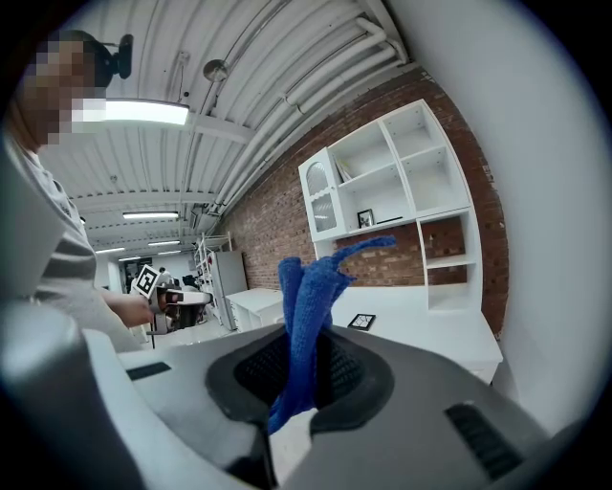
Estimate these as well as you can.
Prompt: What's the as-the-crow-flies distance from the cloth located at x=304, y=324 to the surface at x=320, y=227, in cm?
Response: 98.5 cm

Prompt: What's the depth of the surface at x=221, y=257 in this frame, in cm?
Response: 235.1 cm

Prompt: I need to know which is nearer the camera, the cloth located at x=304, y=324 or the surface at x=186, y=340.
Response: the cloth located at x=304, y=324

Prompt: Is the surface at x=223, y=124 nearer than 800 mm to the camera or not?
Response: no

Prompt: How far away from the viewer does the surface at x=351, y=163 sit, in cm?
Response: 102.0 cm

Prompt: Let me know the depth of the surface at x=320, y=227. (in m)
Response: 1.029 m

